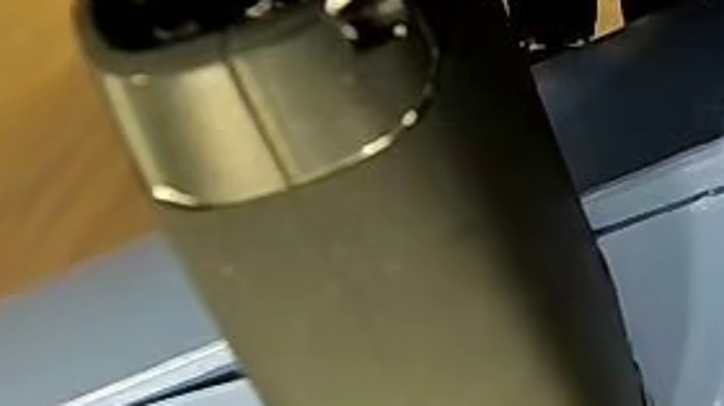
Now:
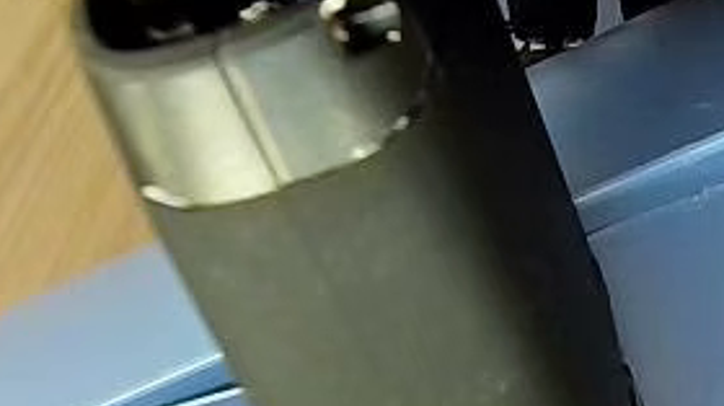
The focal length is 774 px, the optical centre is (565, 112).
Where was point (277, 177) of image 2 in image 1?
moved
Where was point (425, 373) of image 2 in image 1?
moved
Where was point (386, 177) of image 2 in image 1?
moved
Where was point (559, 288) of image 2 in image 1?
on the gripper
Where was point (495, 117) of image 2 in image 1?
on the gripper
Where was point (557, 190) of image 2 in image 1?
on the gripper
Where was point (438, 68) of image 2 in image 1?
on the gripper
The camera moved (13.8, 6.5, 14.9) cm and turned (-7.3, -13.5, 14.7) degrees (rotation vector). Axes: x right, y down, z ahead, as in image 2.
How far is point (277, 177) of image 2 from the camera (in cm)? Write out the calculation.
In image 1: it moved, so can't triangulate
Depth by eye ≈ 6.4 cm
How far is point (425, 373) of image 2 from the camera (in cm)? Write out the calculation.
In image 1: it moved, so can't triangulate
Depth by eye ≈ 7.4 cm
